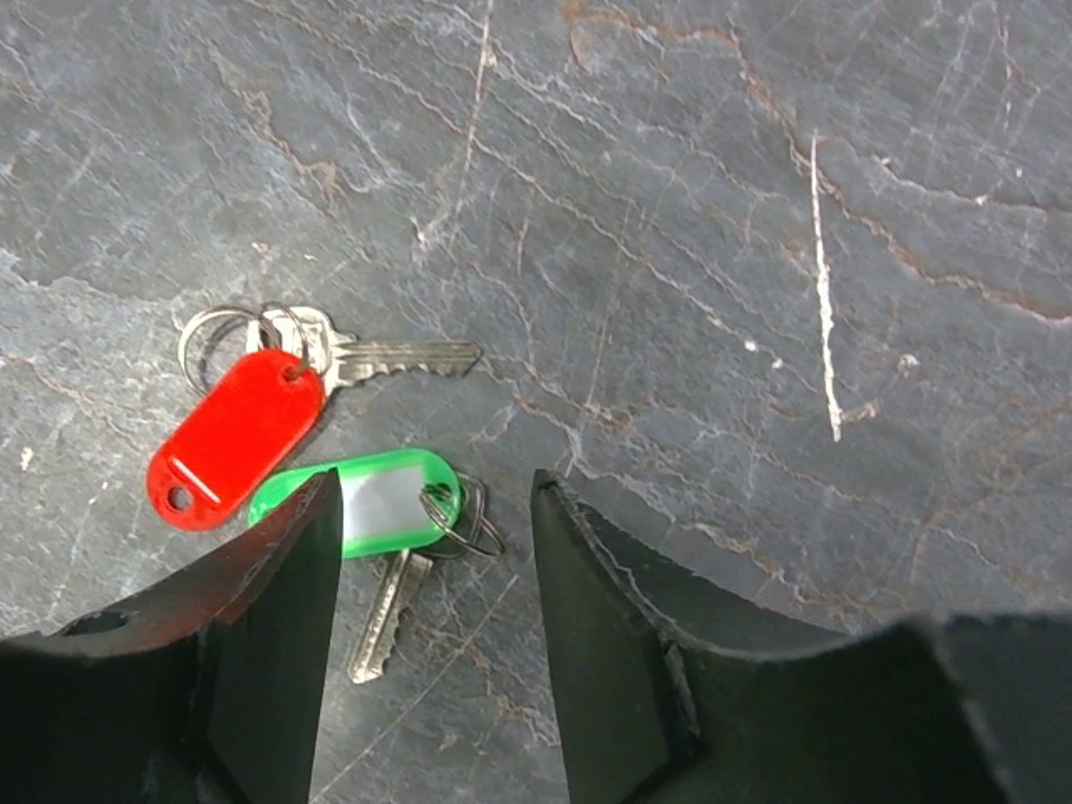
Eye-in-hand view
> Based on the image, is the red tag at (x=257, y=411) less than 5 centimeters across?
Yes.
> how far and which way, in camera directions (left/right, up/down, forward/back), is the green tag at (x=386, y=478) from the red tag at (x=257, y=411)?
Right: 2.9 centimeters; down: 1.5 centimeters; forward: 0.1 centimeters.
